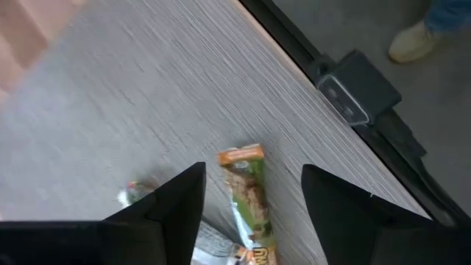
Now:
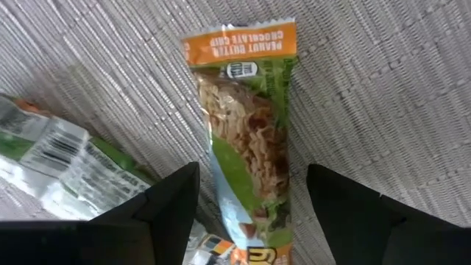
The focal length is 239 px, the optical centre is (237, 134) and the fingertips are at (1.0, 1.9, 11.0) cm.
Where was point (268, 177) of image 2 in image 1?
[258, 210]
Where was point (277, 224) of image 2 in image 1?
[266, 234]
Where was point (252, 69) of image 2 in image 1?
[246, 164]
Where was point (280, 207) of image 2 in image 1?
[266, 225]
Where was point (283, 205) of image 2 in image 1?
[267, 224]
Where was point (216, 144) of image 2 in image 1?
[234, 198]
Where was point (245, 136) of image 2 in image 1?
[246, 192]
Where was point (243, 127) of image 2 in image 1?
[244, 188]
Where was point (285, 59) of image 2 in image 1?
[259, 158]
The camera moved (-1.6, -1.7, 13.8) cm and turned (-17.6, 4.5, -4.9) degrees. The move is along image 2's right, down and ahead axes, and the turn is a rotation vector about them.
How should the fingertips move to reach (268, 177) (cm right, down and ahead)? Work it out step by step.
Match in image 1: (258, 210)
Lens distortion: small
With the camera's turn undone = (258, 210) rotated by (17.6, -4.5, 4.9) degrees = (235, 135)
Shift in y = 135 − 177 = -42 px
Pixels from centre = 135 − 134 = 1 px
Depth = (focal length × move down − pixels from centre × move ahead) / shift = (239 × (-1.7) − 1 × 13.8) / (-42) = (-406.3 − 13.8) / (-42) = -420.1 / (-42) = 10.0 cm
Right of the camera = (x − centre x) × depth / focal length = (268 − 237) × 10.0 / 239 = 1.3 cm
Down from the camera = (y − centre y) × depth / focal length = (177 − 134) × 10.0 / 239 = 1.8 cm
From the fingertips = (right, down, depth) − fingertips = (1.3, 1.8, 10.0) − (1.0, 1.9, 11.0) = (0.3, -0.1, -1.0) cm
Would the fingertips close on that exact spot? yes
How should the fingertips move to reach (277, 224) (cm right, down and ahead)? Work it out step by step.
Match in image 1: (266, 234)
Lens distortion: small
With the camera's turn undone = (266, 234) rotated by (17.6, -4.5, 4.9) degrees = (241, 156)
Shift in y = 156 − 224 = -68 px
Pixels from centre = 156 − 134 = 22 px
Depth = (focal length × move down − pixels from centre × move ahead) / shift = (239 × (-1.7) − 22 × 13.8) / (-68) = (-406.3 − 303.6) / (-68) = -709.9 / (-68) = 10.4 cm
Right of the camera = (x − centre x) × depth / focal length = (277 − 237) × 10.4 / 239 = 1.7 cm
Down from the camera = (y − centre y) × depth / focal length = (224 − 134) × 10.4 / 239 = 3.9 cm
From the fingertips = (right, down, depth) − fingertips = (1.7, 3.9, 10.4) − (1.0, 1.9, 11.0) = (0.7, 2.0, -0.6) cm
Would the fingertips close on that exact spot? maybe
